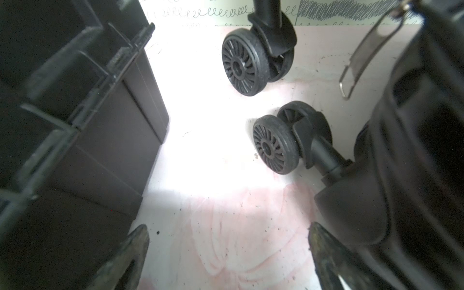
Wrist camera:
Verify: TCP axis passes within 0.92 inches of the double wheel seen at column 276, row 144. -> Nope
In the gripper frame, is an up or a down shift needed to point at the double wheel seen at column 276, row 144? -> Up
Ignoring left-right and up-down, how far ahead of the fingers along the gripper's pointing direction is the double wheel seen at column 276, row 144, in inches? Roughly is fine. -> 2 inches
